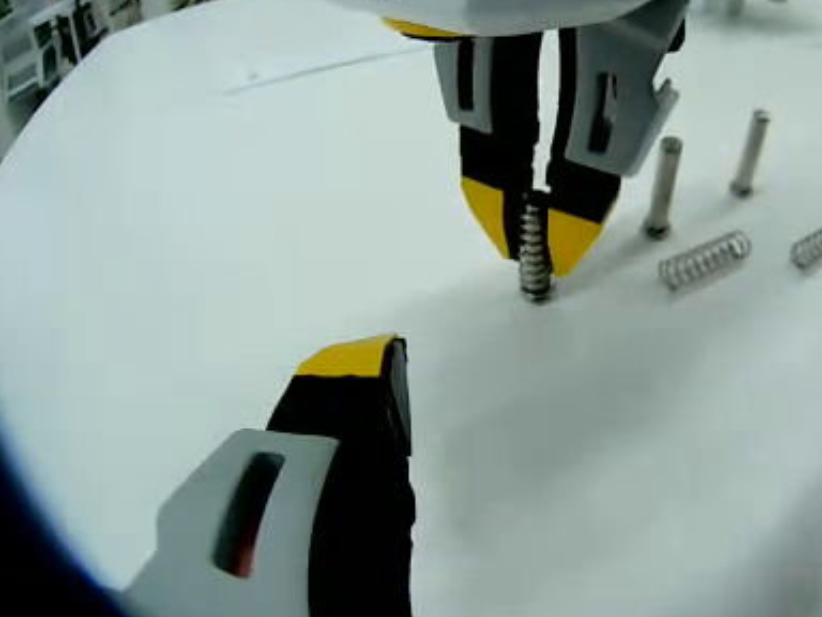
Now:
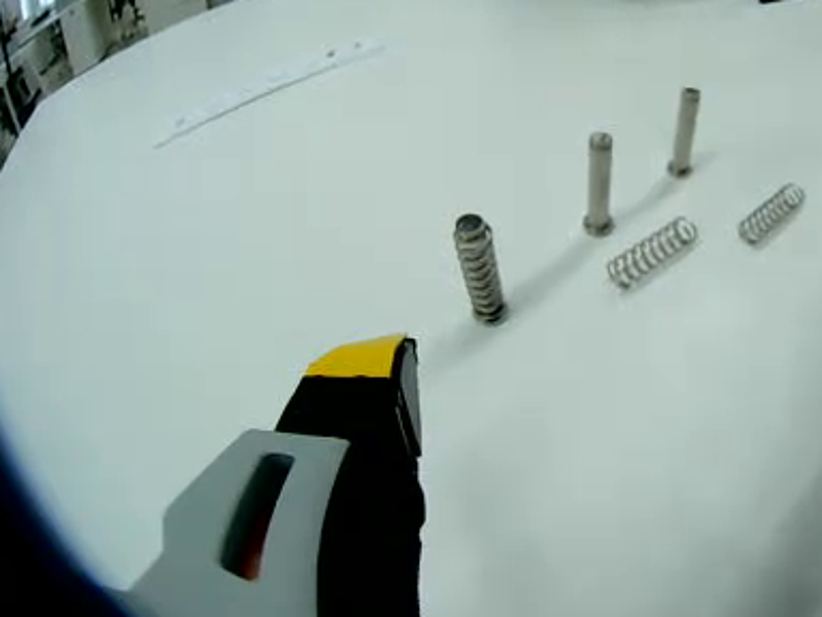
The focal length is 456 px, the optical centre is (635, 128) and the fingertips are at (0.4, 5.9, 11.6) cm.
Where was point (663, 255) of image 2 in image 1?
[715, 265]
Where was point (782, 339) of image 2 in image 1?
[819, 359]
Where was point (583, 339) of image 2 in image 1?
[626, 331]
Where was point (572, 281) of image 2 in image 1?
[624, 277]
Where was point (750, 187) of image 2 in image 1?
[806, 214]
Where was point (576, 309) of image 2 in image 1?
[625, 304]
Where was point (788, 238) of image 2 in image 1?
out of view
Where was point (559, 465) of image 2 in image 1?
[585, 449]
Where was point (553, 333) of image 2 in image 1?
[599, 324]
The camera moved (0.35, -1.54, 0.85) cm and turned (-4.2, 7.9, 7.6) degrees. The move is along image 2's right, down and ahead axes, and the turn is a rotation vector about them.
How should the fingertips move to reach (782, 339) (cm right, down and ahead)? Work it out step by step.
Same point in image 1: (819, 359)
Lens distortion: too large to triangulate
Depth by eye ≈ 19.4 cm
Right of the camera ≈ 7.1 cm
Down from the camera ≈ 10.1 cm
Offset = (right, down, depth) - fingertips = (7.1, 10.1, 19.4) - (0.4, 5.9, 11.6) = (6.7, 4.2, 7.8) cm
Is that point where the fingertips would close? no
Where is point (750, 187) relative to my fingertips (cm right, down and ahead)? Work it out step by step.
Same point in image 1: (806, 214)
Lens distortion: too large to triangulate
Depth by eye ≈ 29.4 cm
Right of the camera ≈ 7.6 cm
Down from the camera ≈ 3.9 cm
Offset = (right, down, depth) - fingertips = (7.6, 3.9, 29.4) - (0.4, 5.9, 11.6) = (7.2, -2.0, 17.8) cm
Is that point where the fingertips would close? no
